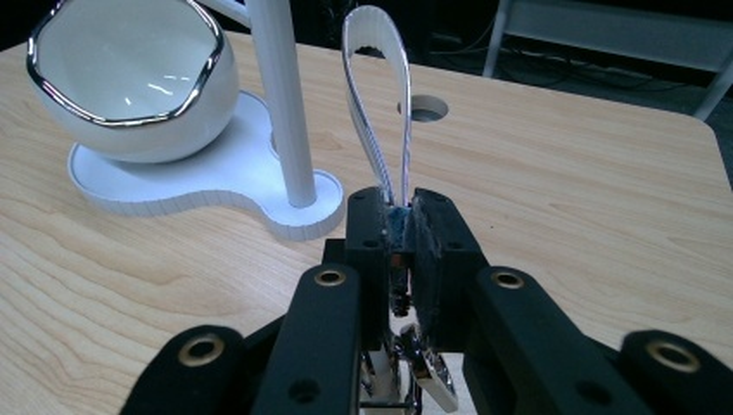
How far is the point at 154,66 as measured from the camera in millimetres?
313

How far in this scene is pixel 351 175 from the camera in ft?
0.99

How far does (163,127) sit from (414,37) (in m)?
1.54

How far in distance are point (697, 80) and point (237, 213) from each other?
207.9 cm

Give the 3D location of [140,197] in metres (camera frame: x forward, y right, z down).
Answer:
(0.271, -0.163, -0.007)

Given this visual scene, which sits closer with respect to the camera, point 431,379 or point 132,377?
point 431,379

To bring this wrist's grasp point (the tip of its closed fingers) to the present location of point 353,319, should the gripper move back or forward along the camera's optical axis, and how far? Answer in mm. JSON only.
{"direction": "back", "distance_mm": 50}

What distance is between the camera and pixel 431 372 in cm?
8.6

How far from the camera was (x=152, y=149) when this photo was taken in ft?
0.85

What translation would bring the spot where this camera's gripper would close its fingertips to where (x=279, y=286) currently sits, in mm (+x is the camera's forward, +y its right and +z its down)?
(120, -62, 42)

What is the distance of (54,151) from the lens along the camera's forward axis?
337 mm

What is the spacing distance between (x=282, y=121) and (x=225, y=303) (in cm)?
11.3

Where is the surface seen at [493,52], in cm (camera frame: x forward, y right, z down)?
(148.3, 50.6, -61.2)

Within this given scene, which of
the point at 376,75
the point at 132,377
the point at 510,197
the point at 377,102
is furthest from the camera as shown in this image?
the point at 376,75

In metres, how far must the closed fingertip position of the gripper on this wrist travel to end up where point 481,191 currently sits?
0.19

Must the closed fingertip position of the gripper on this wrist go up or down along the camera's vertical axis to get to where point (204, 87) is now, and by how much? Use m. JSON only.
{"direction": "up", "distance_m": 0.087}

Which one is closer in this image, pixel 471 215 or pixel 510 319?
pixel 510 319

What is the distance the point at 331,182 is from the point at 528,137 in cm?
18.4

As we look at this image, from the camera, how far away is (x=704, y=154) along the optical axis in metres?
0.31

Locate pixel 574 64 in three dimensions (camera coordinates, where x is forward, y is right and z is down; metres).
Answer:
(1.777, 0.995, -0.678)

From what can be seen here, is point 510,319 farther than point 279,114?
No

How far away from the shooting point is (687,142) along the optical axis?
0.32 m

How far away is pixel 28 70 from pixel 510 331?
0.32m

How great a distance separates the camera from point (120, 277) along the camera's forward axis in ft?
0.79

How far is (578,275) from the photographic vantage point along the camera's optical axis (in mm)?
233

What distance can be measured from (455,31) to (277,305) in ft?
6.54

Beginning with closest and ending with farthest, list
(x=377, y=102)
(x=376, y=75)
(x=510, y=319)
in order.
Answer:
(x=510, y=319)
(x=377, y=102)
(x=376, y=75)
